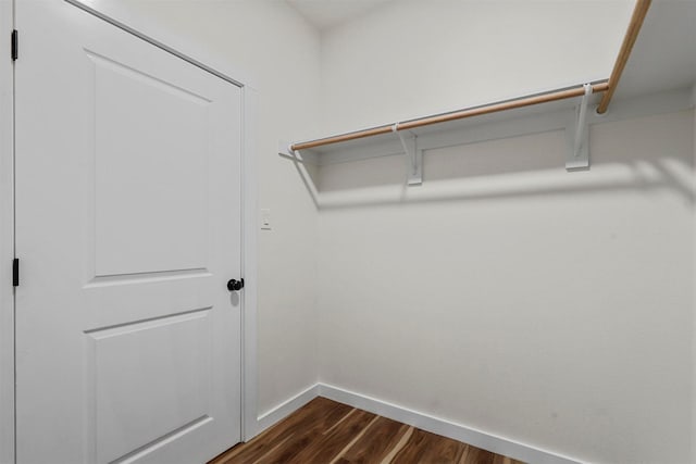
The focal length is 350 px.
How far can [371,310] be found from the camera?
7.07ft

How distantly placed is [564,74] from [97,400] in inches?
93.3

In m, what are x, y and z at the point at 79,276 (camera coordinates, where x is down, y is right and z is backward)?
(0.16, -0.95, -1.23)

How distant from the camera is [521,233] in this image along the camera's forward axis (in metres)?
1.69

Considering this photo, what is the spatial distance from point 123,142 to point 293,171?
96 cm

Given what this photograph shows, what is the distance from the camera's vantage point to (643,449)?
1442 millimetres

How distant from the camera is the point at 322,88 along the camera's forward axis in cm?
238

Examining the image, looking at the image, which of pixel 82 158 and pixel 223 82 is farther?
pixel 223 82

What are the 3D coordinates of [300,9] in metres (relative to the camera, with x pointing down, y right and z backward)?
(-1.39, -0.29, -2.16)

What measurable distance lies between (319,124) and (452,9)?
1026mm

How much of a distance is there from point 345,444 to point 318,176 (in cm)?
159

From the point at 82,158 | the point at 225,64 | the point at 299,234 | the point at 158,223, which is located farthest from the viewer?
the point at 299,234

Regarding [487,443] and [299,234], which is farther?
[299,234]

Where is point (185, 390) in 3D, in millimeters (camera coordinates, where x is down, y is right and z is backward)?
(711, -728, -1554)

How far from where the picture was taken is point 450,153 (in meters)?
1.88

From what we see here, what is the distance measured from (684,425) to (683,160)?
1056mm

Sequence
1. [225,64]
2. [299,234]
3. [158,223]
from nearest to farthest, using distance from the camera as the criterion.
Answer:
[158,223] < [225,64] < [299,234]

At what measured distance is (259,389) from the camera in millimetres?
1902

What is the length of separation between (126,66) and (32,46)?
0.28 metres

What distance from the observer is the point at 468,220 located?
183cm

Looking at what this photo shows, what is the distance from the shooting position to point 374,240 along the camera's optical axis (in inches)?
83.9

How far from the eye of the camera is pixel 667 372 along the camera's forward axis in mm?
1407
